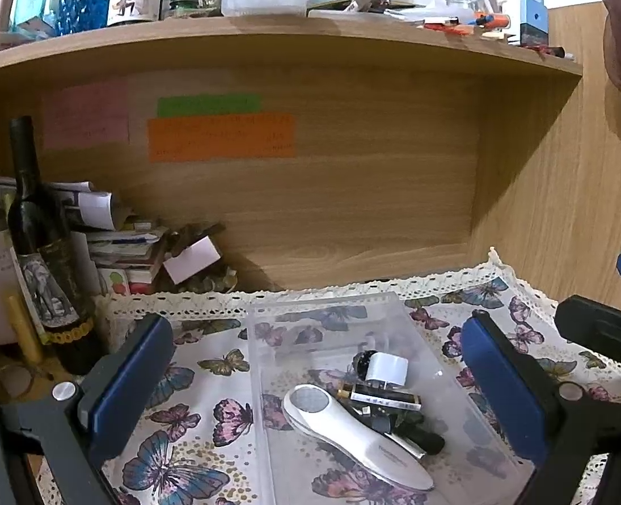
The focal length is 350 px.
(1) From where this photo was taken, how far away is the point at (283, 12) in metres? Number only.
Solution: 0.210
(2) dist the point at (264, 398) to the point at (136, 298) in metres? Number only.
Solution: 0.198
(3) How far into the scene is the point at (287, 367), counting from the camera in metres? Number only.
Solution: 0.369
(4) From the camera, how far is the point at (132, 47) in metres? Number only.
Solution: 0.224
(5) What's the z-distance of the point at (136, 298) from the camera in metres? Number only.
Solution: 0.390
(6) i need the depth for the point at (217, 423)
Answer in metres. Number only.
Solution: 0.289
